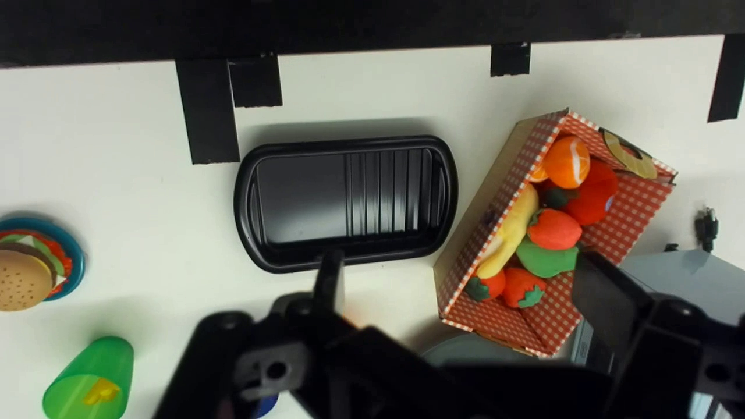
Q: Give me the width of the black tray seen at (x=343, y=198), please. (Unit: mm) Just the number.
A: 150
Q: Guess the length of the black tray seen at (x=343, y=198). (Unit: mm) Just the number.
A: 258
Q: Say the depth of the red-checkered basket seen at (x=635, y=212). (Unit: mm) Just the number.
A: 508
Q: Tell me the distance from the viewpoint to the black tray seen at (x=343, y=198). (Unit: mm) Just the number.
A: 512
